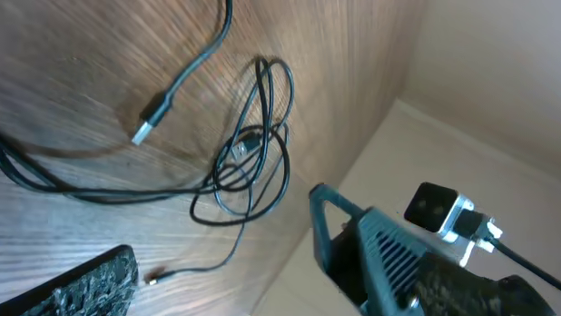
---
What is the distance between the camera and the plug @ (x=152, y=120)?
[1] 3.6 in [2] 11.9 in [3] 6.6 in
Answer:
3
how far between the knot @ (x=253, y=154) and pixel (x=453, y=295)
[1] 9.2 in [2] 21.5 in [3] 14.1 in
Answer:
1
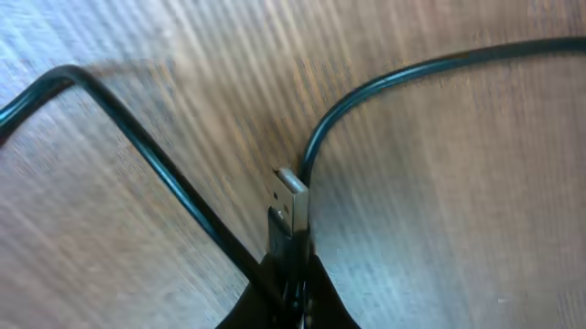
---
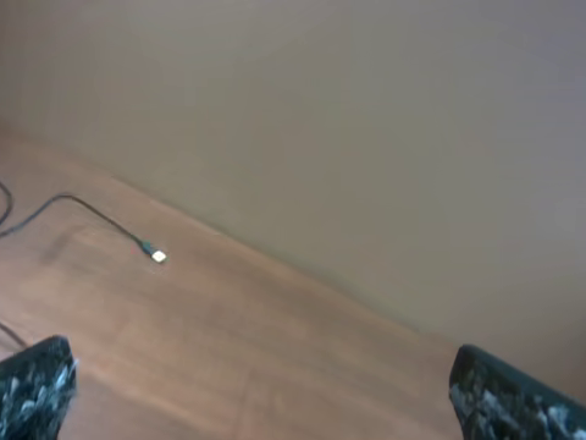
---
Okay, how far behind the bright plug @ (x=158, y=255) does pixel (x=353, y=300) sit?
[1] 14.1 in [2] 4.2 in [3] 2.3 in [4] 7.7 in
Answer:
4
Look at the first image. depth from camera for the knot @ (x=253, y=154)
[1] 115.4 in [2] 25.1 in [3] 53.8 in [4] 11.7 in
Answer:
4
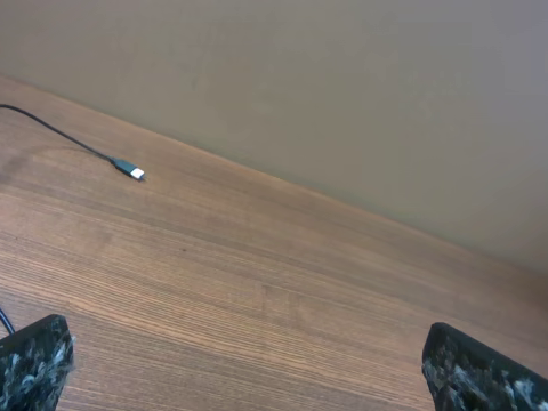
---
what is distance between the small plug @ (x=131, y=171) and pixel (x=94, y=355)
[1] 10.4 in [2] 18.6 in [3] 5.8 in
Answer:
1
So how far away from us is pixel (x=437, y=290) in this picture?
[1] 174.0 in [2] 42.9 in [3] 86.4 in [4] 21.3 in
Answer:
4
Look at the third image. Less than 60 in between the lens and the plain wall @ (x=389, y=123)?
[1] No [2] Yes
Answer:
2
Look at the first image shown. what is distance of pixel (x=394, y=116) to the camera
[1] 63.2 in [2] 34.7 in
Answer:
2
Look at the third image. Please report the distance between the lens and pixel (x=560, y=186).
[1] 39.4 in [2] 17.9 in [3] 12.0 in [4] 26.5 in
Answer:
4
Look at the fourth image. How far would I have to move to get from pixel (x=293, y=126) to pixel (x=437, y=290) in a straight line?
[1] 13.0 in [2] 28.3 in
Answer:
1
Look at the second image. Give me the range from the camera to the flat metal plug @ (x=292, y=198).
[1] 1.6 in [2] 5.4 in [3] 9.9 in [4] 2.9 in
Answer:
4
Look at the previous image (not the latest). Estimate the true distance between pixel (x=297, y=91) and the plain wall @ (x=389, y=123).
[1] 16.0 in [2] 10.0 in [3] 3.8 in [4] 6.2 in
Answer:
4
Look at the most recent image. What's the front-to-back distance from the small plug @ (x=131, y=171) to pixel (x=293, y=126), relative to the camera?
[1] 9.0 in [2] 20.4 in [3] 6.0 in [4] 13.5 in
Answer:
3
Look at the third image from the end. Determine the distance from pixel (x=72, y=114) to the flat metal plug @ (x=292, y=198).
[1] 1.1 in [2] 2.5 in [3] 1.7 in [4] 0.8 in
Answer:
2
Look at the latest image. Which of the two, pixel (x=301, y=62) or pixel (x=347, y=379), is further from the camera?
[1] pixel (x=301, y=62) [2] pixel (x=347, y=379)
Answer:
1
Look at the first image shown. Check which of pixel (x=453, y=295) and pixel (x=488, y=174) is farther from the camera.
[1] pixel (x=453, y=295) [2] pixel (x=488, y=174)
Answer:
2
